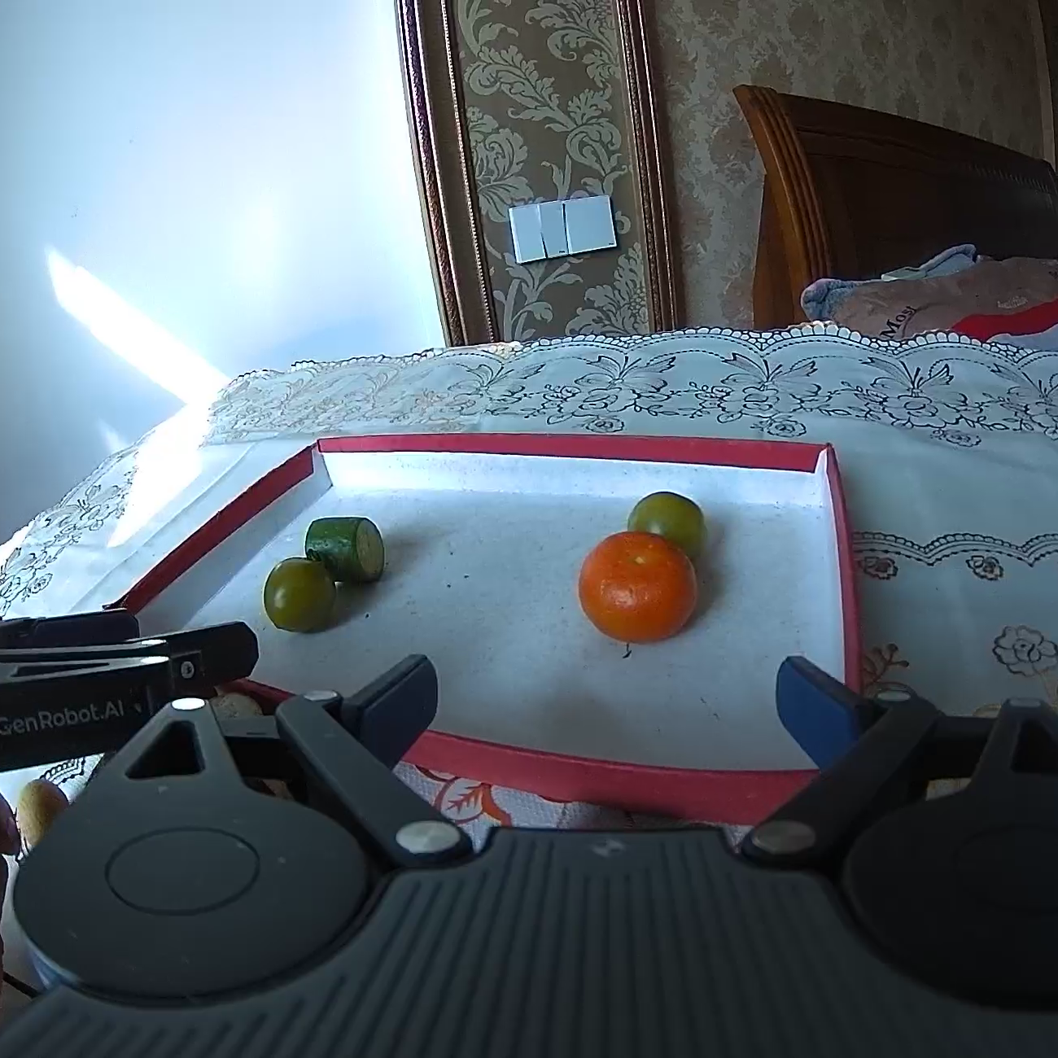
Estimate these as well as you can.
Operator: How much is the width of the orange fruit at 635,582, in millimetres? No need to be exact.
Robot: 43 millimetres or so.
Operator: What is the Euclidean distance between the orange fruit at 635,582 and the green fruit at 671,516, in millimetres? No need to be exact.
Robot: I'd say 46 millimetres.
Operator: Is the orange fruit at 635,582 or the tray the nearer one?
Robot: The orange fruit is in front.
